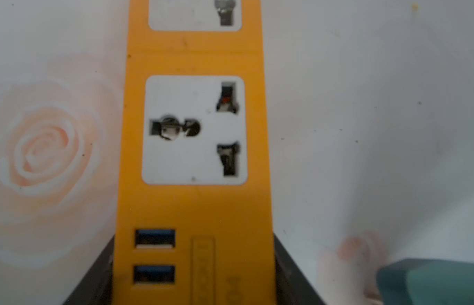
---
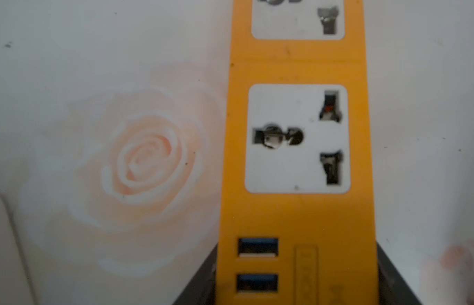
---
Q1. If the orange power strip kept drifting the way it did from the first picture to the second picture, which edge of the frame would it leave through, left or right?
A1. right

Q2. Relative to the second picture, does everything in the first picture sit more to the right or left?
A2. left

